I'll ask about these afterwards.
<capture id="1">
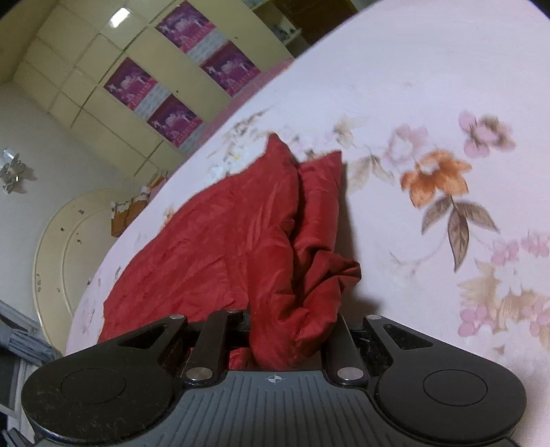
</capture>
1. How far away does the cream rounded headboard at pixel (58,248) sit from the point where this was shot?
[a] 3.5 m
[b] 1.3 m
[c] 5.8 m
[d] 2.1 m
b
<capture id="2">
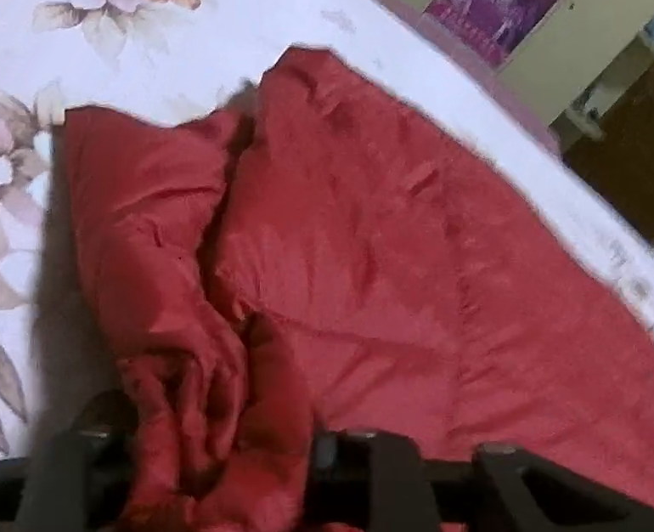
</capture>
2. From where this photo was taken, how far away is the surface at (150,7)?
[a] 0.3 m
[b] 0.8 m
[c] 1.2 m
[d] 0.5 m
a
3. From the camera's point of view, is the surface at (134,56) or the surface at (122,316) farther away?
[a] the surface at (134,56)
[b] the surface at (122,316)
a
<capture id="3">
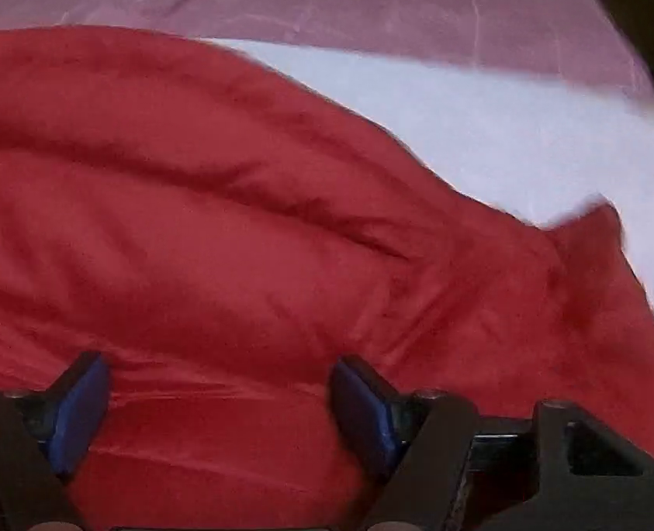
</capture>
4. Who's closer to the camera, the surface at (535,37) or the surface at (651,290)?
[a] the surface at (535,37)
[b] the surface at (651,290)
b
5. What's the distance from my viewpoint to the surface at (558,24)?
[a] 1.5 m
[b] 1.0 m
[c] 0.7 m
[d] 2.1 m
b
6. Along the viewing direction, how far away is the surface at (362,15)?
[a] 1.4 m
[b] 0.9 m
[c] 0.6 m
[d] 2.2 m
b
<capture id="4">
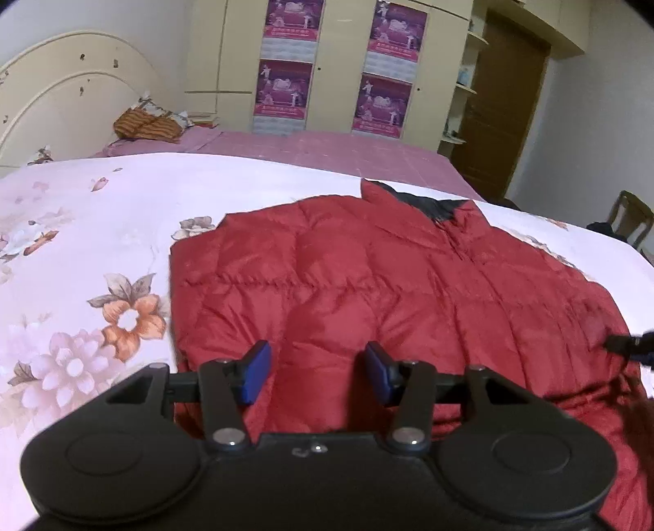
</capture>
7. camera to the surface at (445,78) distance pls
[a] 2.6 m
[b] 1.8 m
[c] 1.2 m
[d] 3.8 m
b
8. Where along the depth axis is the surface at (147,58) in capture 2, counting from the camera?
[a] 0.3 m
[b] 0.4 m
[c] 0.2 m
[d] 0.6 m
a
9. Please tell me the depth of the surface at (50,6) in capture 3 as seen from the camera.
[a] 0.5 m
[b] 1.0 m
b
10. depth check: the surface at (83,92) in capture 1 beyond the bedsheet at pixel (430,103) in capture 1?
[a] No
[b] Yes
b
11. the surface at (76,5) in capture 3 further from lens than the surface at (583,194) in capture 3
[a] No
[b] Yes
b
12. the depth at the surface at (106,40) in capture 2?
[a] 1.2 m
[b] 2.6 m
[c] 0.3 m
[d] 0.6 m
c
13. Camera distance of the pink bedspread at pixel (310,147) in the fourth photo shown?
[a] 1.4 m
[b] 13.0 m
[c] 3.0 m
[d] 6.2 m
a
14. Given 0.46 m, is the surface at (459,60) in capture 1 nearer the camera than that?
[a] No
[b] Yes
b
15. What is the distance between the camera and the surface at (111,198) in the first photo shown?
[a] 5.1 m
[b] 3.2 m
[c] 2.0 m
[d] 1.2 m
c
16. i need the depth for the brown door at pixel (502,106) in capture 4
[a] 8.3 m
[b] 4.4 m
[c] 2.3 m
c
